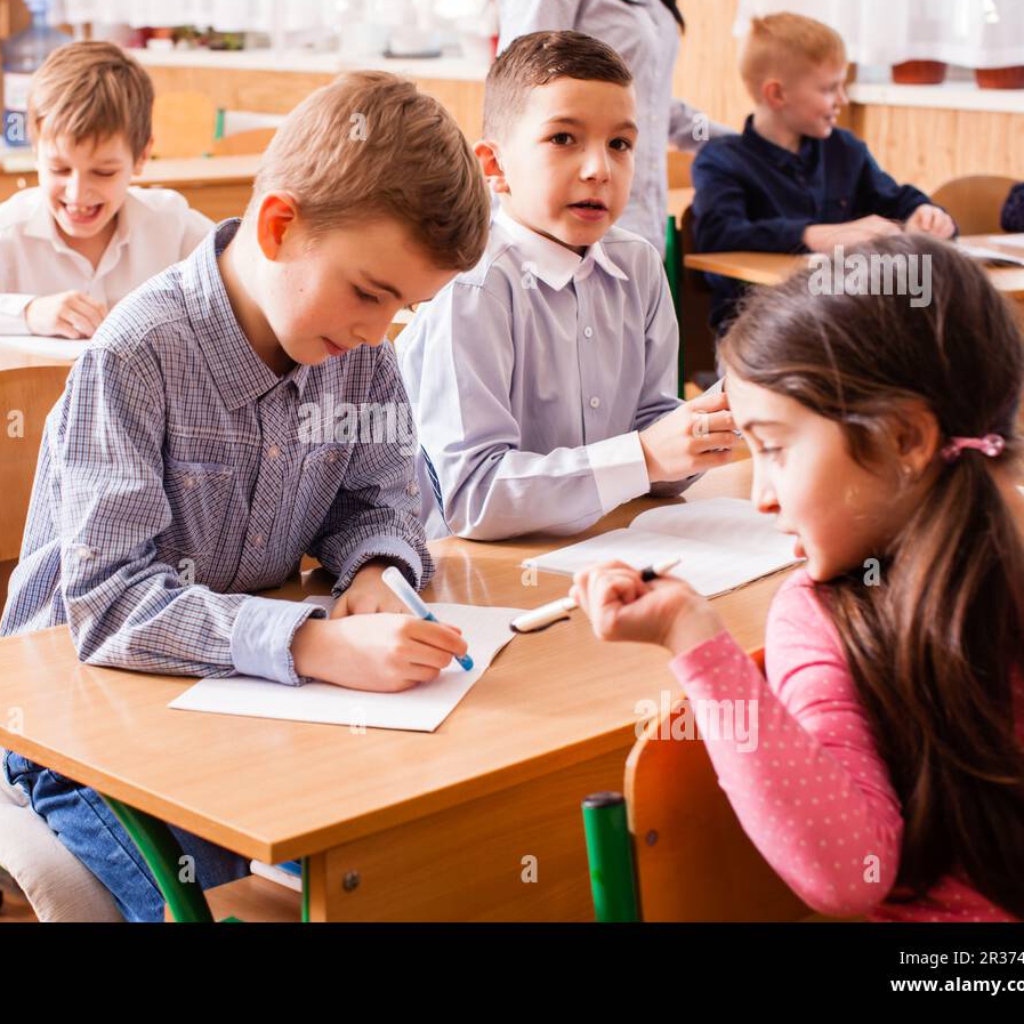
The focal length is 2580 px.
Prompt: Give me the depth of the blue marker near (417, 604). Round it. Use a full sentence.
Response: Judging by eye, the blue marker near (417, 604) is 2.1 metres from the camera.

Prompt: distance from the blue marker near (417, 604) to the spot at pixel (389, 275)? Round it. Use a full sentence.
Response: The blue marker near (417, 604) and the spot at pixel (389, 275) sit about 0.3 metres from each other.

Prompt: whether the spot at pixel (925, 416) is farther from the viewer than the spot at pixel (389, 275)
Response: Nope

Prompt: So is the spot at pixel (123, 694) further from the camera than 3 metres, would you say?
Response: Nope

Prompt: how far apart the spot at pixel (276, 771) and the spot at pixel (123, 694)
Round it. Use a full sentence.
Response: Measured in 3D, the distance from the spot at pixel (276, 771) to the spot at pixel (123, 694) is 0.2 metres.

